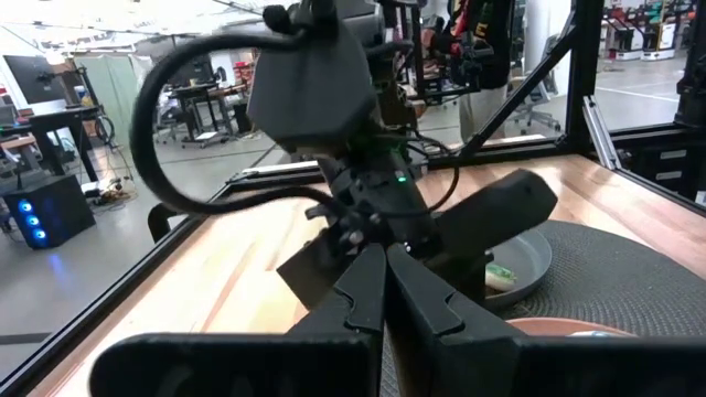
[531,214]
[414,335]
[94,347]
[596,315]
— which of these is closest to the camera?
[414,335]

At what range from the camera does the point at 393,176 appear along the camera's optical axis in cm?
23.6

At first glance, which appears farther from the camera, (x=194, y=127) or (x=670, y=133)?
(x=194, y=127)

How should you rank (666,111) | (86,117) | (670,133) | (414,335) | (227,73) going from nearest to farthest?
(414,335)
(670,133)
(666,111)
(86,117)
(227,73)

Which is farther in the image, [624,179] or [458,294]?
[624,179]

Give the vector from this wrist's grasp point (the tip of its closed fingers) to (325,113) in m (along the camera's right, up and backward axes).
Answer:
(-0.025, 0.062, -0.065)

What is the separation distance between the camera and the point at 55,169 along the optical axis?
344.4 cm

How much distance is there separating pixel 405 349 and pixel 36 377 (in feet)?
1.41

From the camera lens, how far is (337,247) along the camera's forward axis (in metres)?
0.19

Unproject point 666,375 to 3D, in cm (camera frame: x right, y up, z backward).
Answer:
(3.2, -1.8, -3.6)

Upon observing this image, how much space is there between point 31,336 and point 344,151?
2.46 meters

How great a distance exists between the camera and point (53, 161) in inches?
134.82

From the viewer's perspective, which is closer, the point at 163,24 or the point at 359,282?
the point at 359,282

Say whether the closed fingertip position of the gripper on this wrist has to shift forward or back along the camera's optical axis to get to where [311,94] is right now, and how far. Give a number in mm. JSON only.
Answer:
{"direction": "forward", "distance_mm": 67}

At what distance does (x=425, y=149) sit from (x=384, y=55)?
556mm

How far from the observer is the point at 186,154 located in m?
4.43

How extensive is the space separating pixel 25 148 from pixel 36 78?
0.76m

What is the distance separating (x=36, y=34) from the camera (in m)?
3.65

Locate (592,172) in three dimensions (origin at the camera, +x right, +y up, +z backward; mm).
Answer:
(412, 51, -615)

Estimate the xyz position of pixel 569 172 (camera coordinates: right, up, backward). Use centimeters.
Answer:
(37.9, 5.2, -62.8)

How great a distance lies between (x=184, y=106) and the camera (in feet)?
15.35

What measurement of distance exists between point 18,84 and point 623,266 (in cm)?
478.6

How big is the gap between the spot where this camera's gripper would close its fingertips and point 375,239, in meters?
0.10

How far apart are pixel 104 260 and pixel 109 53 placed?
9.155 feet

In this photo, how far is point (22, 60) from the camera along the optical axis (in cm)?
343.7

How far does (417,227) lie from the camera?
0.22 meters

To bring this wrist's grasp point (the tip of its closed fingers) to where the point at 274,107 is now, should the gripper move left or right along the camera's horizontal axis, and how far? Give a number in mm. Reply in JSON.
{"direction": "left", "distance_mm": 51}
